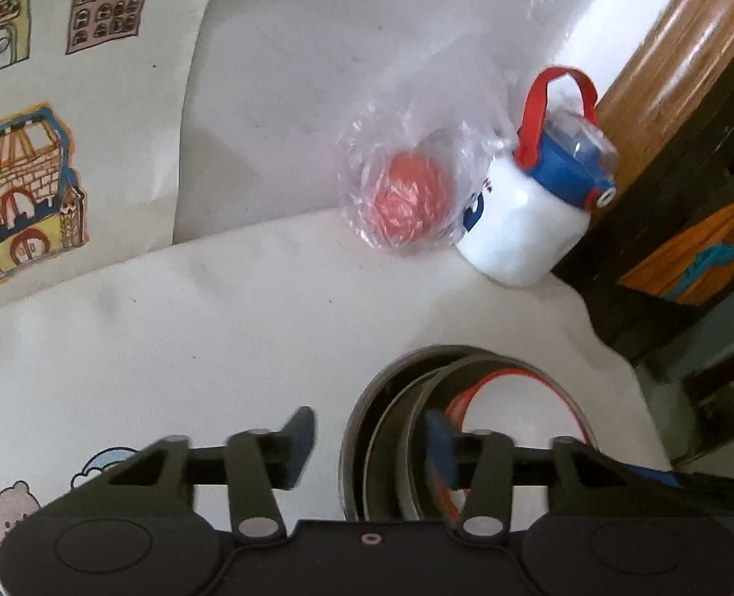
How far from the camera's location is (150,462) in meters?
0.078

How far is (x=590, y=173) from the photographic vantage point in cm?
24.3

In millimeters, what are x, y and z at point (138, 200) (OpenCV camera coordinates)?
(-133, -60, 191)

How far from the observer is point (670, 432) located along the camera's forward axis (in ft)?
4.413

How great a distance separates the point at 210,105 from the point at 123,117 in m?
0.051

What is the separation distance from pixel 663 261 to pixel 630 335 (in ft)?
1.351

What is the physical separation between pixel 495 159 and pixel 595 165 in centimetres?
8.1

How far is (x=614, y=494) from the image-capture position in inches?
2.30

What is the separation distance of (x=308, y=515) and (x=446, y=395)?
0.094 meters

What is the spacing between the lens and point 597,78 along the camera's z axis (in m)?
0.279

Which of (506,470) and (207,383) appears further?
(207,383)

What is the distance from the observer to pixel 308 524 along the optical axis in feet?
0.189

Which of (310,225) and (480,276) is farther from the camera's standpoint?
(480,276)

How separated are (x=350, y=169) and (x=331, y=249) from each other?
0.202 feet

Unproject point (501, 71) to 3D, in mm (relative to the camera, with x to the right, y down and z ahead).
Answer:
(105, -182, 253)

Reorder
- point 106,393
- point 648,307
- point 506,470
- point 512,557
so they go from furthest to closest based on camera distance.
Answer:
point 648,307
point 106,393
point 506,470
point 512,557

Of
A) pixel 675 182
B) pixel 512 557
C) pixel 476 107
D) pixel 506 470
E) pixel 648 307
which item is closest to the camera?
pixel 512 557

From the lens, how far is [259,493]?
0.220 feet

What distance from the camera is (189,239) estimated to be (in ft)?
0.801

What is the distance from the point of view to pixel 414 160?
26.8 cm

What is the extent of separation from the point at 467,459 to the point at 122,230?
222 millimetres

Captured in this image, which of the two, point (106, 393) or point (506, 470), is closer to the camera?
point (506, 470)

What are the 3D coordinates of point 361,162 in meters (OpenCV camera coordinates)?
(-0.004, -0.097, 0.264)
